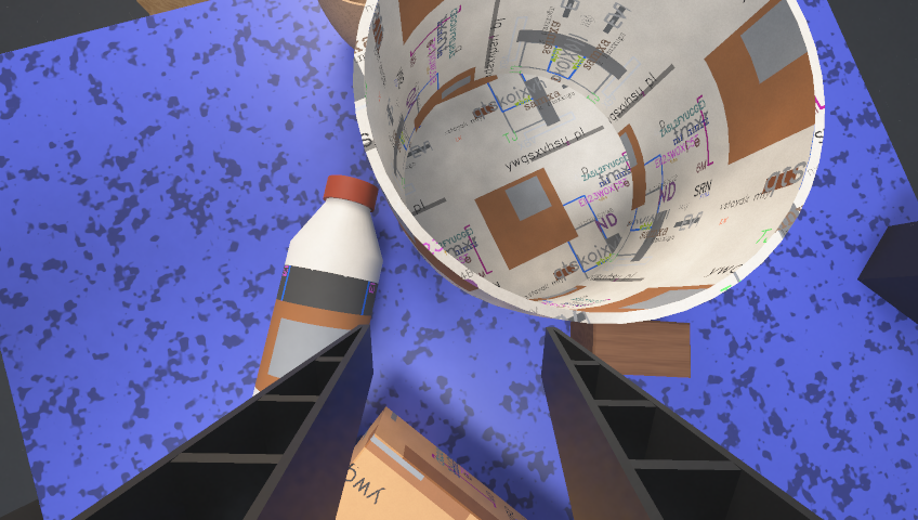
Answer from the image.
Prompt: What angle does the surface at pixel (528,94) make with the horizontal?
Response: 0 degrees

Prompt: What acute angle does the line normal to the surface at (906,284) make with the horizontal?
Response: 0 degrees

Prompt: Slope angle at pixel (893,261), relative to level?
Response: 90 degrees

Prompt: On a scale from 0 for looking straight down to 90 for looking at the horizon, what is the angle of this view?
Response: 8 degrees

